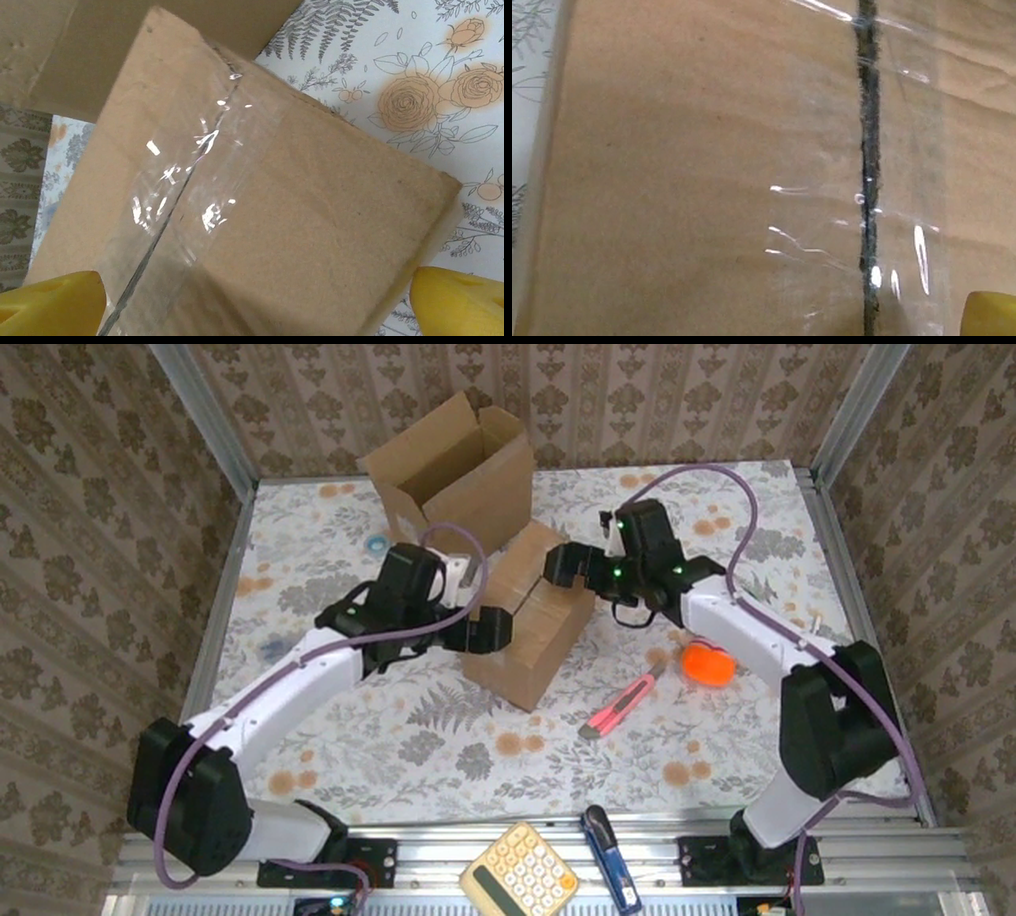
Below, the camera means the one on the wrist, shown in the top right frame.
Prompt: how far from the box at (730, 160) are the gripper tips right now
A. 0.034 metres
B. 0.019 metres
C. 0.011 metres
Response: A

